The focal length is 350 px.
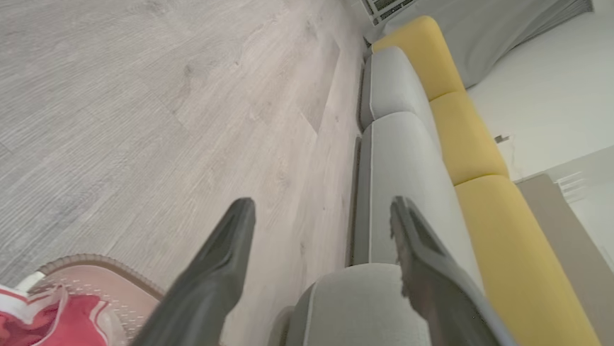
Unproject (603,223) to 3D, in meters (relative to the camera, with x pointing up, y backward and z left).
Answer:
(-0.305, -1.917, -1.764)

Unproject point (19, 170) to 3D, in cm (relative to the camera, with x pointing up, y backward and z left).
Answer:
(0.3, -48.8, 39.1)

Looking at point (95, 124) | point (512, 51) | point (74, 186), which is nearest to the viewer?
point (74, 186)

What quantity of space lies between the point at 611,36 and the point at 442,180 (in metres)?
2.712

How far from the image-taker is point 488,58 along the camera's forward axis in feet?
11.206

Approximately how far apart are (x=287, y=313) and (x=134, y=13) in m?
0.777

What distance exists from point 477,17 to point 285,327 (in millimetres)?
3572

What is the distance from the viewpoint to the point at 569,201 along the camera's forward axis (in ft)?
7.080

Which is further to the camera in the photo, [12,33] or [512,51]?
[512,51]

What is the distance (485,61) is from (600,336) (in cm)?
287.8

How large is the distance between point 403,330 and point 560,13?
12.885ft

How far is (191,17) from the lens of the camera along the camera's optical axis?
98.7cm

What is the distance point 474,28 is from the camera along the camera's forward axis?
3.335 meters

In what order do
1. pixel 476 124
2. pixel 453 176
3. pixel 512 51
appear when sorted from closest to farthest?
pixel 453 176
pixel 476 124
pixel 512 51

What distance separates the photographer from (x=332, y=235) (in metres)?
1.216

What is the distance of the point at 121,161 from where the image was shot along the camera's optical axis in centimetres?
63.0

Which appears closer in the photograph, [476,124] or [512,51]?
[476,124]

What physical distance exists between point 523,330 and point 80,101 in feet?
4.930

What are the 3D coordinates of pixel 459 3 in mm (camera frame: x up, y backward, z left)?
(1677, -3273, -1502)

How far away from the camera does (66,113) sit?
576 millimetres

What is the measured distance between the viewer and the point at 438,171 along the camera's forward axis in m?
1.493

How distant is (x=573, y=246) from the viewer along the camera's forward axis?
1642mm

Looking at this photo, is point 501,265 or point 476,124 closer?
point 501,265
